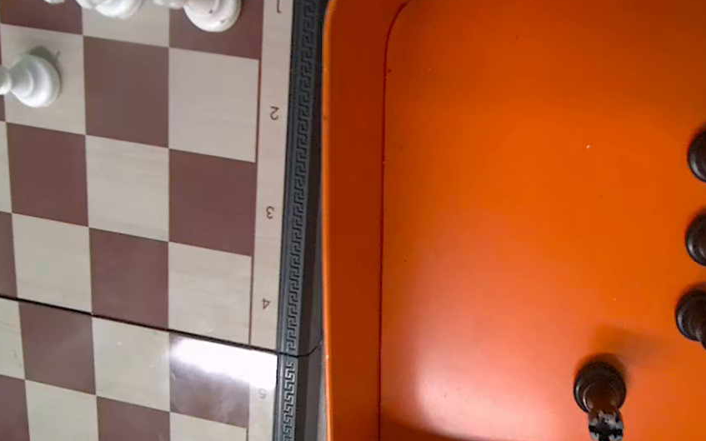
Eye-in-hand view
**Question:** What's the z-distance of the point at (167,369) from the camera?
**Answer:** 224 mm

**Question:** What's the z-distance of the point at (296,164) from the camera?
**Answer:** 193 mm

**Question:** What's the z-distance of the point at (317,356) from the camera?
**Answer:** 216 mm

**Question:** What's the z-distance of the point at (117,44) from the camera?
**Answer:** 206 mm

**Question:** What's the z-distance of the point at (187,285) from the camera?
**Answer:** 215 mm

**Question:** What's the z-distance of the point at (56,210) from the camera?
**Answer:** 226 mm

